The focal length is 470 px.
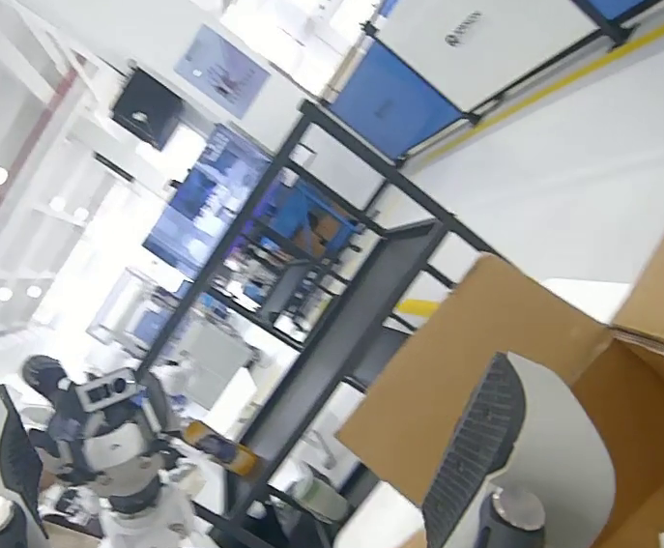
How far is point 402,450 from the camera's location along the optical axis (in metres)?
0.421

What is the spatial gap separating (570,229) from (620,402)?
1697 millimetres

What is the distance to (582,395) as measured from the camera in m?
0.417

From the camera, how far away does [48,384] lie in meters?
1.560

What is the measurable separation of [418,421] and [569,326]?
0.152 metres

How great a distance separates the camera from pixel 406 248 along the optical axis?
1.057 meters

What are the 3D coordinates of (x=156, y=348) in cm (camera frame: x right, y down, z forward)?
(-34.8, 15.5, 87.1)

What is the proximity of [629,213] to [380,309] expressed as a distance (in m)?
1.245

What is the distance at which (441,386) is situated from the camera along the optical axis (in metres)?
0.427

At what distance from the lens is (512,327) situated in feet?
1.397

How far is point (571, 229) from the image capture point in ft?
6.476

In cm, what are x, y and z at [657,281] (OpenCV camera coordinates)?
(24.2, 0.9, 38.2)

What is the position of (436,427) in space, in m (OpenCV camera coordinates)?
(0.091, 0.142, 0.420)

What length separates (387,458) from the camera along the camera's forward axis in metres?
0.422

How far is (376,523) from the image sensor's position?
727mm
